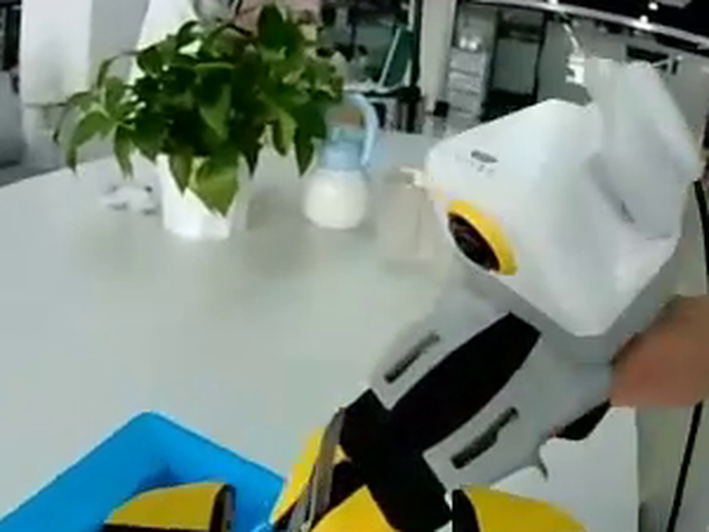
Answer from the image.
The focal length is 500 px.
- Euclidean distance the point at column 151, row 52 to the point at column 326, row 125 (m): 0.283
- measured depth of the point at column 559, row 140 (m): 0.126
- lens-to-potted plant near column 206, row 109 distance (m): 0.544
- range to the point at column 618, row 507 (m): 0.315
- the point at column 326, row 125 camera distance (m): 0.729
- the point at column 564, row 38 depth value (m): 4.855
- the point at column 88, row 309 depth (from camera) (m): 0.507
- the point at column 151, row 52 camera depth (m): 0.584
